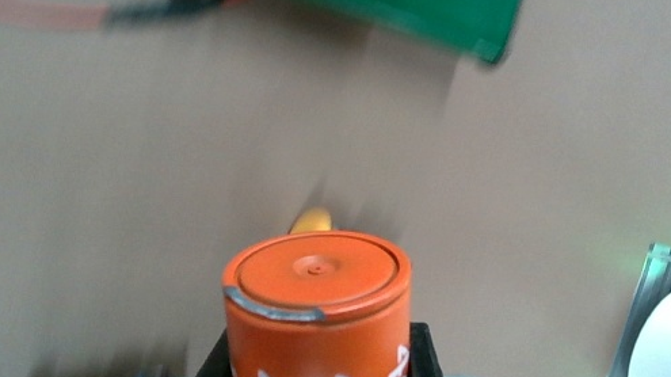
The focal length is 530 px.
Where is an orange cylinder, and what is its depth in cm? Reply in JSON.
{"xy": [316, 303], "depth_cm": 11.3}
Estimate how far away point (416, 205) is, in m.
0.373
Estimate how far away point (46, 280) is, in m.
0.272
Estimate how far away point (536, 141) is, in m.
0.416
